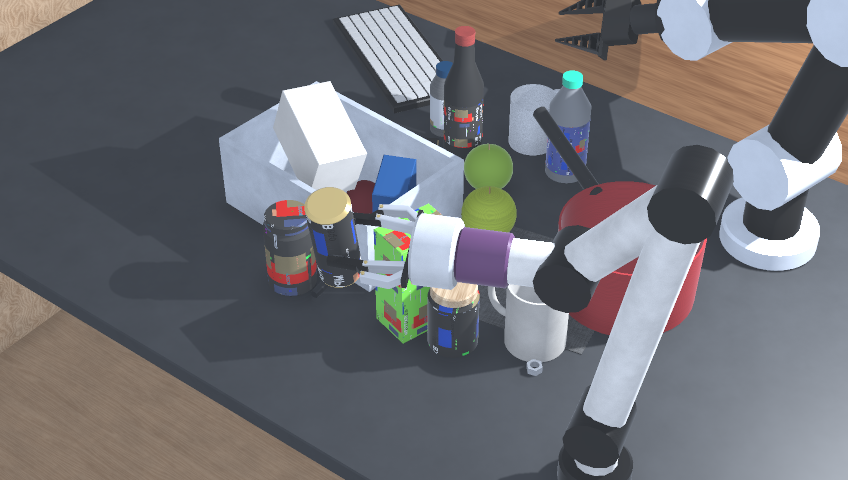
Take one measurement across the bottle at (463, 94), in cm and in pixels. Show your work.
Real span: about 5.9 cm
Edges: (444, 94), (483, 94)
Apparent span = 483 - 444 = 39 px
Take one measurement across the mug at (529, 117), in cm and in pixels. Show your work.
Real span: about 11.4 cm
Edges: (522, 153), (537, 84)
Apparent span = sqrt((537 - 522)^2 + (153 - 84)^2) = 71 px
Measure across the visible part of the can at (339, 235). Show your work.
Real span: about 4.9 cm
Edges: (312, 241), (355, 233)
Apparent span = sqrt((355 - 312)^2 + (241 - 233)^2) = 44 px
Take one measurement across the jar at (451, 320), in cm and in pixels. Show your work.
Real span: about 6.5 cm
Edges: (428, 320), (478, 320)
Apparent span = 478 - 428 = 50 px
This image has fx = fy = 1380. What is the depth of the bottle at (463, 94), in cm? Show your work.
Depth = focal length * real span / apparent span = 1380 * 5.9 / 39 = 208.8 cm
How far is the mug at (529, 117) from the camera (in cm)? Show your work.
Depth = focal length * real span / apparent span = 1380 * 11.4 / 71 = 221.6 cm
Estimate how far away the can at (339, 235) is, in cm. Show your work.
Depth = focal length * real span / apparent span = 1380 * 4.9 / 44 = 153.7 cm
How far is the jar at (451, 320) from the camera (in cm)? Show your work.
Depth = focal length * real span / apparent span = 1380 * 6.5 / 50 = 179.4 cm
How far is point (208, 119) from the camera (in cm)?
225.5
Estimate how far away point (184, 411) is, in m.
2.598
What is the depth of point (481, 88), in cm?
207.6
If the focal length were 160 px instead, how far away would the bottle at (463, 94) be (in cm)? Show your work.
Depth = focal length * real span / apparent span = 160 * 5.9 / 39 = 24.2 cm
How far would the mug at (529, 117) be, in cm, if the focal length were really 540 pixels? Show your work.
Depth = focal length * real span / apparent span = 540 * 11.4 / 71 = 86.7 cm
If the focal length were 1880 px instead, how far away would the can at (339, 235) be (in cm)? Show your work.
Depth = focal length * real span / apparent span = 1880 * 4.9 / 44 = 209.4 cm
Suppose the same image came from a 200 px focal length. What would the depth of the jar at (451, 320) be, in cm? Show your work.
Depth = focal length * real span / apparent span = 200 * 6.5 / 50 = 26.0 cm
